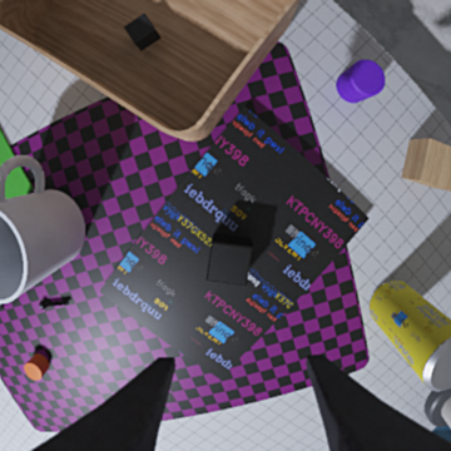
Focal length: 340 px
Homework: in the wrist camera image, how far above or below the gripper axis is the book? In cm, please. Roughly is fine. Digits only. Count down as positive.

-5

Homework: in the wrist camera image, how far above or below the gripper axis is the cylinder at (361, 82)? In cm, please. Roughly is fine. Digits only. Count down as positive.

-16

Homework: in the wrist camera image, how far above or below the gripper axis is the cube at (431, 164)? In cm, please. Roughly is fine. Digits only. Positive means down.

-10

Homework: in the wrist camera image, how far above or below the gripper axis is the mug? In cm, please. Roughly is fine. Digits only. Use signs: + is down.

-5

Homework: in the wrist camera image, how far above or below the gripper axis is the block at (142, 31)? In cm, please. Roughly is fine. Digits only. Use signs: + is down.

-21

Homework: in the wrist camera image, how far above or below the gripper axis is the bin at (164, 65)? In cm, please. Roughly is fine. Digits only. Use signs: + is down.

-18

